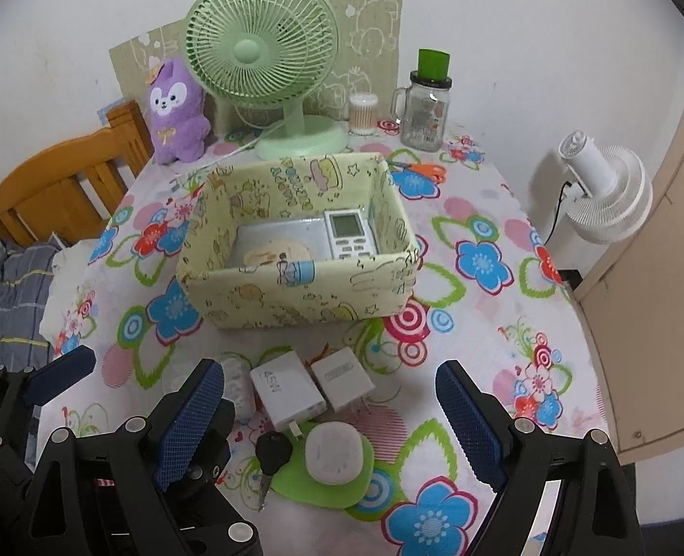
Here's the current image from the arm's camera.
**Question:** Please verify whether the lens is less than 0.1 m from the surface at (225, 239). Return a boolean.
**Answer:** false

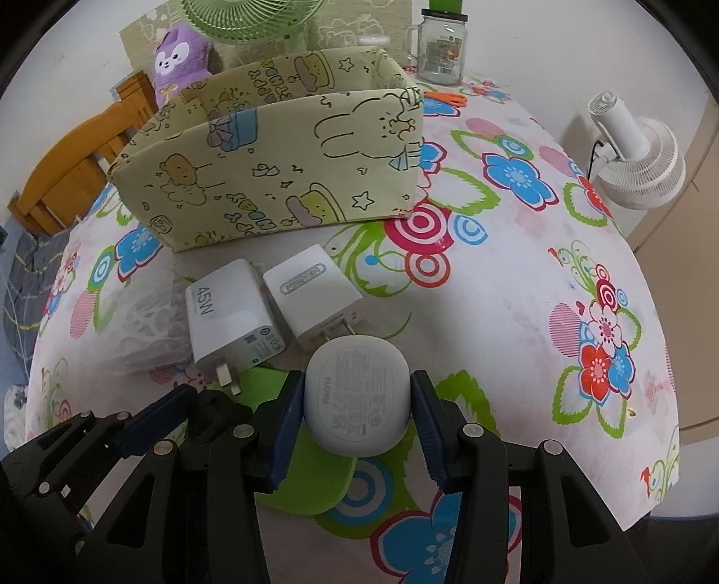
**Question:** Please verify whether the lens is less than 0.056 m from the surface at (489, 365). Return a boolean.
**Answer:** false

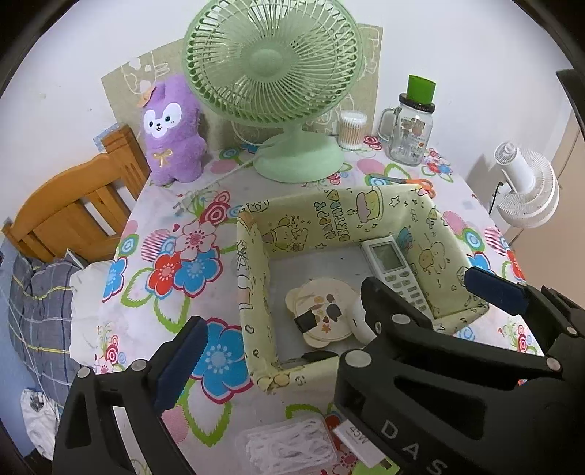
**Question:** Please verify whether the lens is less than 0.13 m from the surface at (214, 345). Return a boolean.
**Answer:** false

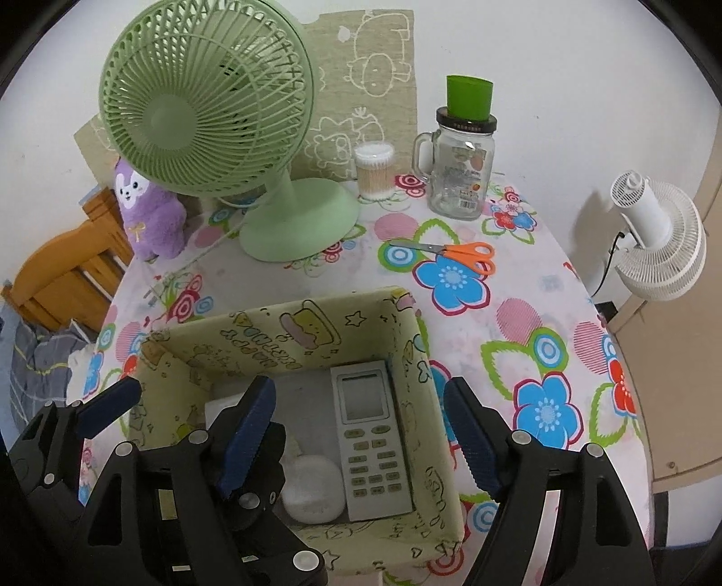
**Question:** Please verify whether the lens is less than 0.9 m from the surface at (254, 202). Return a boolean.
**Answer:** true

